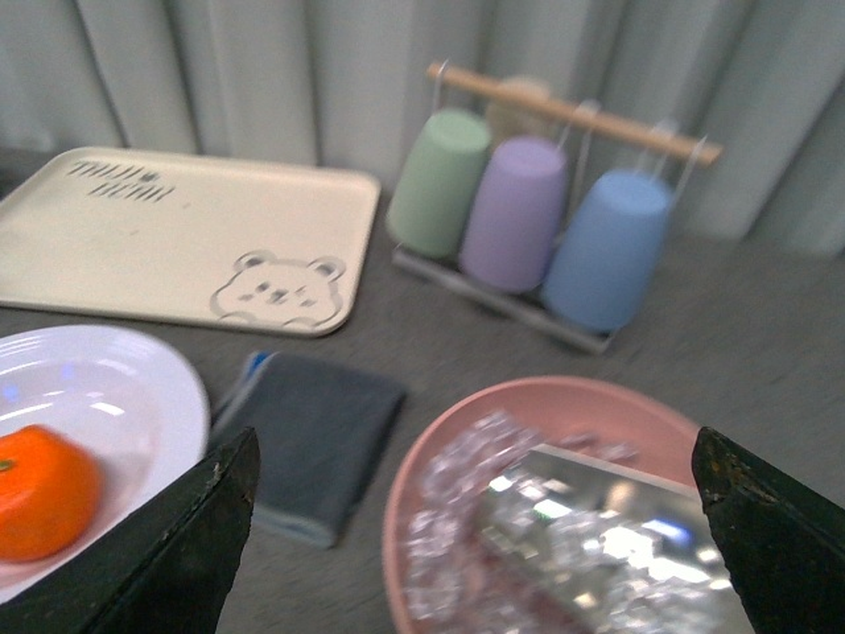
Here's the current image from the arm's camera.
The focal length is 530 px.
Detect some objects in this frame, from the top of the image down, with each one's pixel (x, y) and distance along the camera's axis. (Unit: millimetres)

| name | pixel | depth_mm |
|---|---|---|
| cup rack | [662, 139] | 401 |
| green plastic cup | [429, 209] | 440 |
| purple plastic cup | [516, 210] | 394 |
| cream bear cutting board | [115, 233] | 538 |
| blue plastic cup | [601, 271] | 383 |
| white plate | [128, 398] | 386 |
| pink round bowl | [559, 407] | 322 |
| dark gray wallet | [322, 428] | 371 |
| orange fruit | [50, 488] | 292 |

